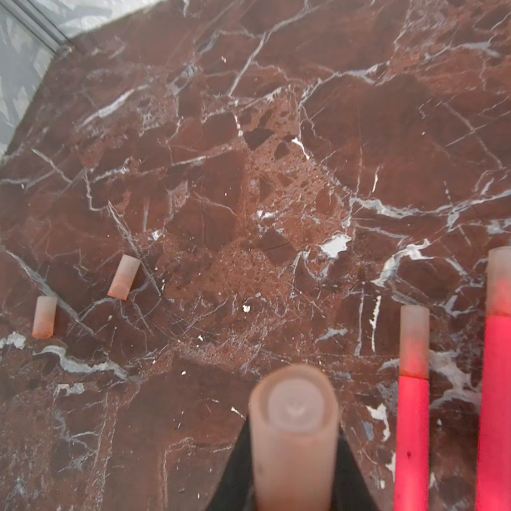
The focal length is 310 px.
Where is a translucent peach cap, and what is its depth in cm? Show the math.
Location: (505, 256)
Opposite edges: (503, 315), (505, 247)
Size in the image = √((505 − 503)² + (315 − 247)²) = 68 px
Real size ≈ 3.5 cm
Distance = focal length × real size / size in the image = 310 × 3.5 / 68 = 16.0 cm
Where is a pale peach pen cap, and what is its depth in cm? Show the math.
Location: (294, 404)
Opposite edges: (250, 438), (337, 438)
Size in the image = 337 − 250 = 87 px
Real size ≈ 1.6 cm
Distance = focal length × real size / size in the image = 310 × 1.6 / 87 = 5.7 cm
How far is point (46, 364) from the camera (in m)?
0.284
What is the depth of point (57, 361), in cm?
28.0
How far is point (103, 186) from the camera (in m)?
0.349
